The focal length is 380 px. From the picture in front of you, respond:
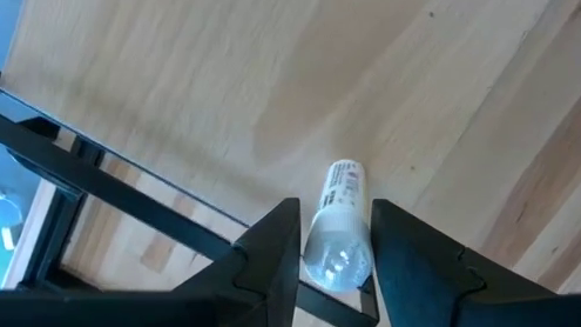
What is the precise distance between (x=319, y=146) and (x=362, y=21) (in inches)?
2.14

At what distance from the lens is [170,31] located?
0.162 meters

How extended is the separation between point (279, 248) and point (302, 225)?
0.338 feet

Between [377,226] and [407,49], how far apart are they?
8.5cm

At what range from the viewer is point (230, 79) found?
164 millimetres

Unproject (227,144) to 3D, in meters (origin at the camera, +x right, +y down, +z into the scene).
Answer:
(-0.028, -0.009, 0.172)

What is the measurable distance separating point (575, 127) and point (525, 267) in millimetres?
127

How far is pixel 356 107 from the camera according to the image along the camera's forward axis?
15.9 cm

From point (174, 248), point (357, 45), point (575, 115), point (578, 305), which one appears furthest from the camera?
point (174, 248)

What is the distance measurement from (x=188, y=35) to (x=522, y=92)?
255 millimetres

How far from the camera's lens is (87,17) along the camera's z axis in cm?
16.5

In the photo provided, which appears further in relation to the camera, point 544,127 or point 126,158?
point 544,127

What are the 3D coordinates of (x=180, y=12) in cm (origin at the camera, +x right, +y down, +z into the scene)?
(-4.6, -6.3, 15.9)

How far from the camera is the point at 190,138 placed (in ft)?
0.570

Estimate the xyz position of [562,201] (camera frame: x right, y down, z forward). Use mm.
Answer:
(226, 32, 304)

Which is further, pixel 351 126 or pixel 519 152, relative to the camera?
pixel 519 152

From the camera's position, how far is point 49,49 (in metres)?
0.172

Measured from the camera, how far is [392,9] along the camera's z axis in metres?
0.146

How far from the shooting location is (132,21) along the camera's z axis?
0.534ft

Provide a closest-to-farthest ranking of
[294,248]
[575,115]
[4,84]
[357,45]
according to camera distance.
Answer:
[294,248] < [357,45] < [4,84] < [575,115]

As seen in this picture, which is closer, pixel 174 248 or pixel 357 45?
pixel 357 45

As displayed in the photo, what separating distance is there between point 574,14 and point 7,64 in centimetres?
35.3

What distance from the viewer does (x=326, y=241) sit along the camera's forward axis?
9.2cm
